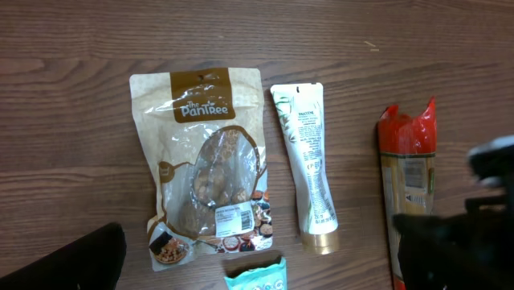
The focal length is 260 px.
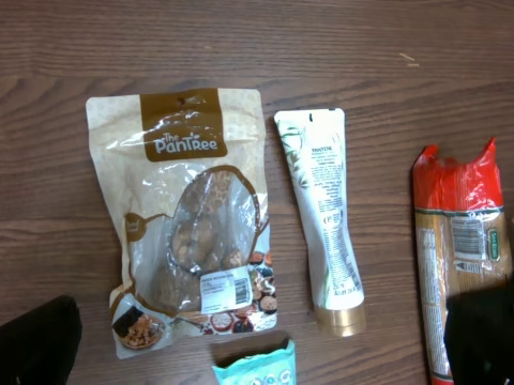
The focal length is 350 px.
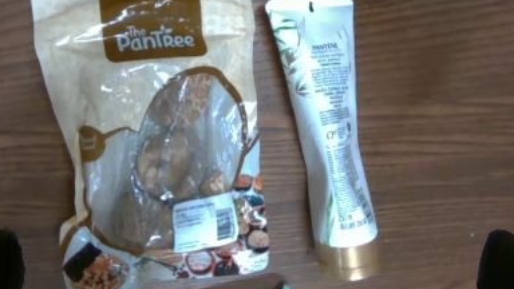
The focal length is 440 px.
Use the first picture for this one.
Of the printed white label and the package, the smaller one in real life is the printed white label.
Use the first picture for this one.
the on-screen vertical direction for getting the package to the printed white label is down
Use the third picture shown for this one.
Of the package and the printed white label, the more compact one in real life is the printed white label.
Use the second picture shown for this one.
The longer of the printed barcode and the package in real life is the package.
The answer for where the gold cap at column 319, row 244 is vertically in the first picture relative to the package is down.
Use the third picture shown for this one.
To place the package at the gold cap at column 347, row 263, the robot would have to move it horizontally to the right in the image.
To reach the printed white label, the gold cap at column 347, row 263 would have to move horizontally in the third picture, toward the left.
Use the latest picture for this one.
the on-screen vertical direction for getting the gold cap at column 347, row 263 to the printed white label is up
